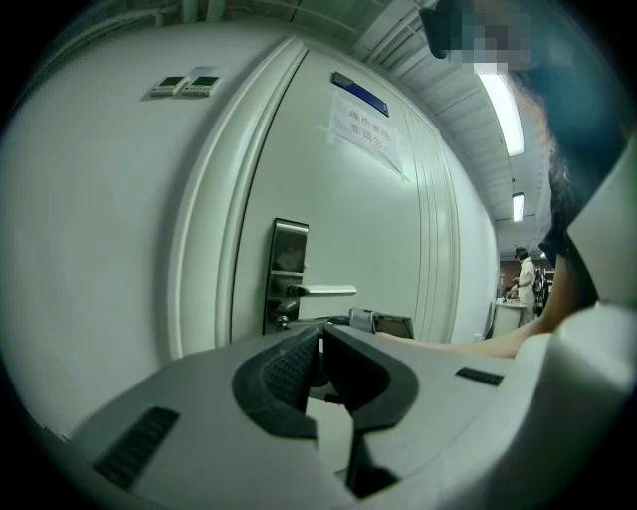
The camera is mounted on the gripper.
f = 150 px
Guess how far the lock plate seen at 290,262 is from the lens.
From where the picture was taken, the lock plate seen at 290,262 is about 28.0 cm away.

What distance separates the spot at 400,156 from the camera?
The camera sees the spot at 400,156 at a depth of 47.9 cm.

How far away does the paper notice seen at 365,128 sit from the point where this was shot?
In this image, the depth of the paper notice seen at 365,128 is roughly 40.4 cm.

distance from camera to the spot at 179,257?
Relative to the camera, the spot at 179,257 sits at a depth of 18.8 cm.

How far is it from the lock plate seen at 290,262 over to the paper notice seen at 365,128?
The straight-line distance between the lock plate seen at 290,262 and the paper notice seen at 365,128 is 49.8 cm.

I'm trying to tell which is farther from the camera, the spot at 290,158 or the spot at 234,238.
Comparing the spot at 290,158 with the spot at 234,238, the object at greater depth is the spot at 290,158.

what's the real distance the spot at 290,158 to the spot at 358,319
The direct distance between the spot at 290,158 and the spot at 358,319 works out to 34.0 cm.

